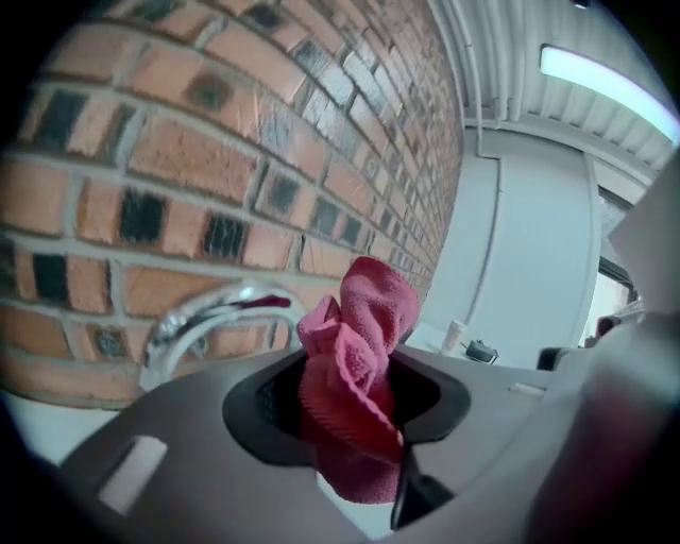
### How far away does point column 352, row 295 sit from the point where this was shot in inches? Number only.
3.7

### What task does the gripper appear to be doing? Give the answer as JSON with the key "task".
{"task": "holding or moving a cloth, perhaps to wipe or tidy up"}

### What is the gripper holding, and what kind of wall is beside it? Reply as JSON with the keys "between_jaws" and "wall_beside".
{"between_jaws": "crumpled pink cloth", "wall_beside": "brick wall"}

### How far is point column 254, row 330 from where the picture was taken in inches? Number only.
7.6

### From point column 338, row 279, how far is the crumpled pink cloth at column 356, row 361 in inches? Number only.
9.0

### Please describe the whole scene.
A gripper with dark jaws holds a crumpled pink cloth in front of a brick wall. A shiny curved metal piece is near the wall, and a few small items sit on a white surface further back. Behind them are a pale wall with a pipe running along it and a bright light on the ceiling.

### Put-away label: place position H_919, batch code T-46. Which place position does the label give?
H_919

